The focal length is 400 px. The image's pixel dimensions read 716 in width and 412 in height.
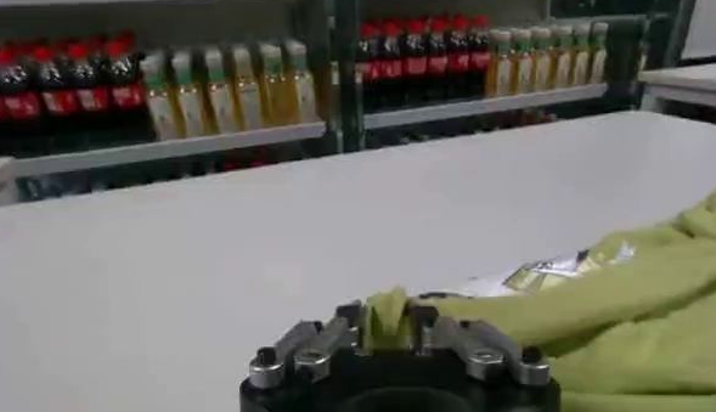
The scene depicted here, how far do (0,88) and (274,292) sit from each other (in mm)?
982

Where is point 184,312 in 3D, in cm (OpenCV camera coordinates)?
(-13.5, 8.3, 30.9)

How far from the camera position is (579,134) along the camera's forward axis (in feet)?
2.235

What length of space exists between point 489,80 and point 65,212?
3.821 ft

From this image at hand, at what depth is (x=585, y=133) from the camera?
0.687 meters

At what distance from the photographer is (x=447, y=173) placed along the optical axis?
0.550 meters

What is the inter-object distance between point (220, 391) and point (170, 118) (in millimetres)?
934

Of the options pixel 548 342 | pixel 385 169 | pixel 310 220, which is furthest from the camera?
pixel 385 169

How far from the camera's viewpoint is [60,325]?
11.95 inches

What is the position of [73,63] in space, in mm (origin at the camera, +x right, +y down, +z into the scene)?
(-658, -328, 934)

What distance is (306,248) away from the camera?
38.8 centimetres

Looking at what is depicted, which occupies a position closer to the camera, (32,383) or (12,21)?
(32,383)

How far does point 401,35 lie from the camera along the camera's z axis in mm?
1143

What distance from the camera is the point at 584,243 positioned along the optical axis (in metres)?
0.371

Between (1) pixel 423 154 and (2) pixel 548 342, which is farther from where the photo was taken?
(1) pixel 423 154

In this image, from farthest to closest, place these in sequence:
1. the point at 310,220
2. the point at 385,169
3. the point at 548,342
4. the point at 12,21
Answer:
1. the point at 12,21
2. the point at 385,169
3. the point at 310,220
4. the point at 548,342

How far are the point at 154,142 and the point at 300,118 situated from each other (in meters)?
0.379

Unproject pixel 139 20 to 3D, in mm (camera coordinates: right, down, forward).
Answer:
(-645, -548, 1191)

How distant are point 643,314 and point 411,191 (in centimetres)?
29.2

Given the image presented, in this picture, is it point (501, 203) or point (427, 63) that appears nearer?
point (501, 203)

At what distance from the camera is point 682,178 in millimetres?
502

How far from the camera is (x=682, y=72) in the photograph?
1203 millimetres

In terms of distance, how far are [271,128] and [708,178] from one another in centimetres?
92.0
